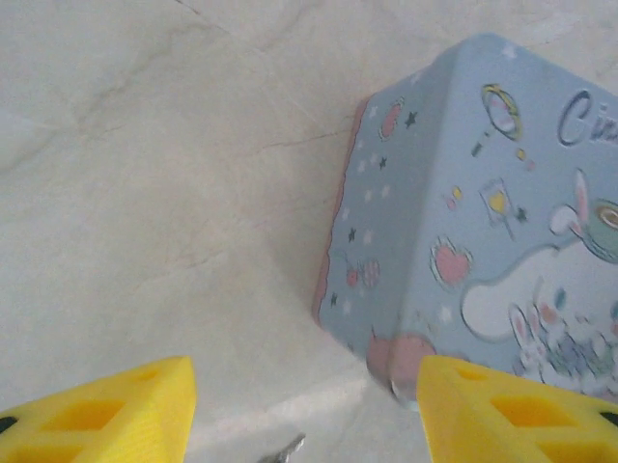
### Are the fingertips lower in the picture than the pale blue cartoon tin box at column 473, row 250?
Yes.

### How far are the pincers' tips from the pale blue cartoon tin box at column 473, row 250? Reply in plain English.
The straight-line distance between the gripper tips and the pale blue cartoon tin box at column 473, row 250 is 7.3 cm.

